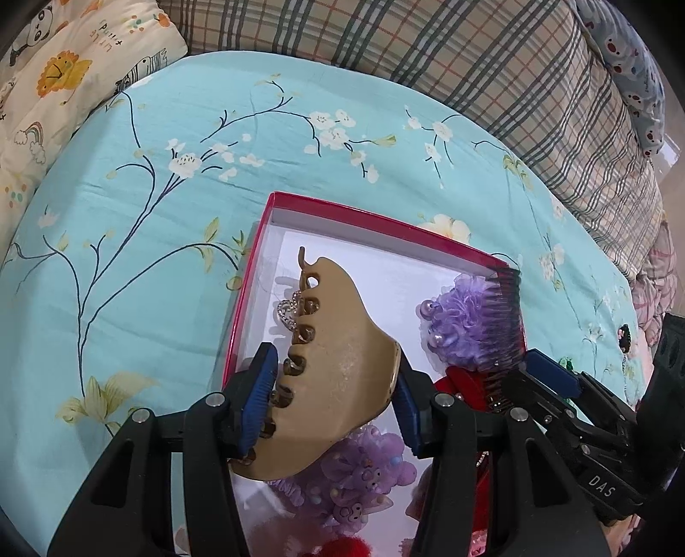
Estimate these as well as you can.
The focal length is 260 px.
Please report the distance between the lens and point (343, 310). Use cm. Number only.
Answer:
12.2
Is it point (403, 194) or point (180, 327) that's farther from the camera?
Answer:
point (403, 194)
Depth to point (260, 366), please. Use cm. Number only.
Answer:
9.8
Estimate depth: point (244, 362). Use cm. Number only.
Answer:
13.0
What is the direct line distance between point (343, 310) and point (382, 375) in cm? Number only.
Answer:
3.6
